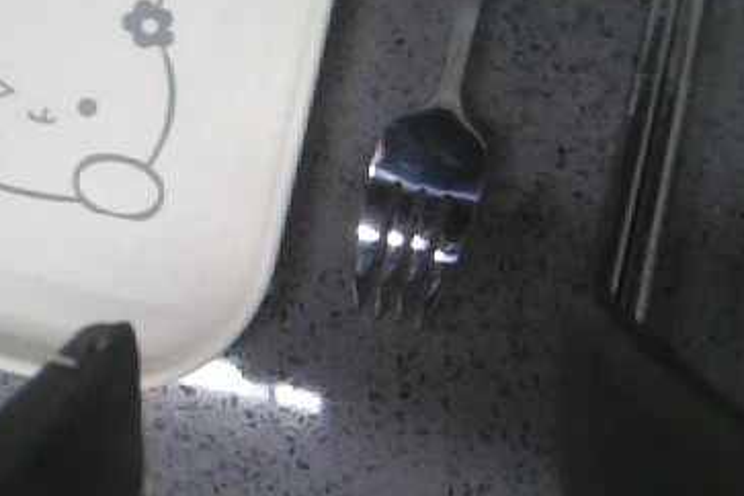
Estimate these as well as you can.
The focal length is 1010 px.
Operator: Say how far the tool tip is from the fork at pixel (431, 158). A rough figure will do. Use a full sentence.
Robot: The distance from the fingertips to the fork at pixel (431, 158) is 11 centimeters.
